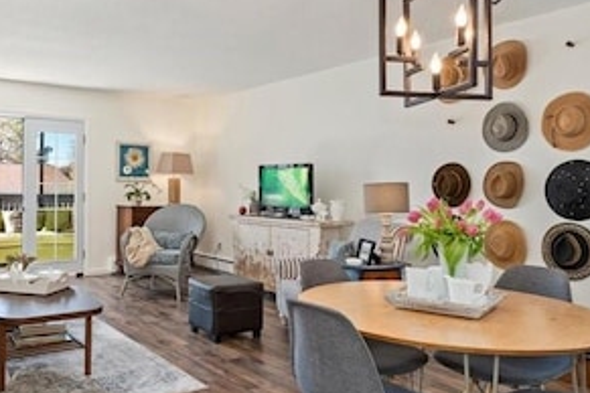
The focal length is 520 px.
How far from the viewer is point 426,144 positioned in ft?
15.5

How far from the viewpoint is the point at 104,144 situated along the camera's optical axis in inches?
260

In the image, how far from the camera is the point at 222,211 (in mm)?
7054

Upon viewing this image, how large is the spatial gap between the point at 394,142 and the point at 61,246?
4.32 meters

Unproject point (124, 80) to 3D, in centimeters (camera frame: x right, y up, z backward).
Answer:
(-203, 136, -576)

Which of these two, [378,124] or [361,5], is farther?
[378,124]

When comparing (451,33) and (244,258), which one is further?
(244,258)

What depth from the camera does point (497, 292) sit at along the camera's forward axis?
2.23 meters

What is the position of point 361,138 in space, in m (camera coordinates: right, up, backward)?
(0.61, 0.58, -5.29)

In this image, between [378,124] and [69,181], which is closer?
[378,124]

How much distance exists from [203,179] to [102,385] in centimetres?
471

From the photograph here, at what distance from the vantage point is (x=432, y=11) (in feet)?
12.7

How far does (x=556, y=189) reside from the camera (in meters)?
3.98

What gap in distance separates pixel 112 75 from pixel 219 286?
298 centimetres

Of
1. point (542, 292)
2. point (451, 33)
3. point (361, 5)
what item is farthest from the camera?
point (451, 33)

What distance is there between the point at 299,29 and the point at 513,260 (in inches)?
95.3

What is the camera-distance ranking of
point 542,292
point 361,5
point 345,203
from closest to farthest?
point 542,292, point 361,5, point 345,203

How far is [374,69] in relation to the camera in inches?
204

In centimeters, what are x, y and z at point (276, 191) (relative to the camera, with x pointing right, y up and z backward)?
(-27, 6, -588)

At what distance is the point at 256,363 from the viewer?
352 centimetres

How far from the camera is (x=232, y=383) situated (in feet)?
10.2

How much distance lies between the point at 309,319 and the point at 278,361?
6.98ft

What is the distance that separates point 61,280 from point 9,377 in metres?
0.70
